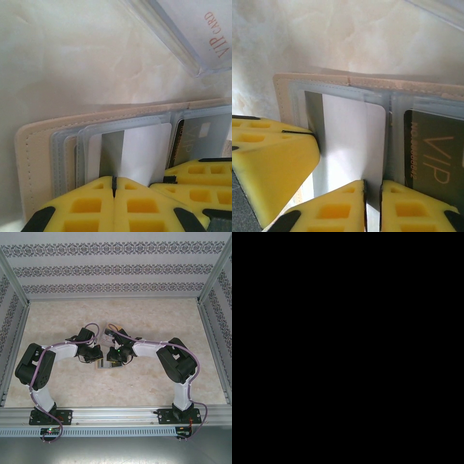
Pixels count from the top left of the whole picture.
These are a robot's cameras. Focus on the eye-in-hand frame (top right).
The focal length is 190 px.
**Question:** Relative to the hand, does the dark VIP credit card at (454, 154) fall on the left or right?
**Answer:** right

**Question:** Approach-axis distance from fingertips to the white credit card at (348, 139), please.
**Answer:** 1.4 cm

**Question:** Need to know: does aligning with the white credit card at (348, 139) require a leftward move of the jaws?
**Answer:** yep

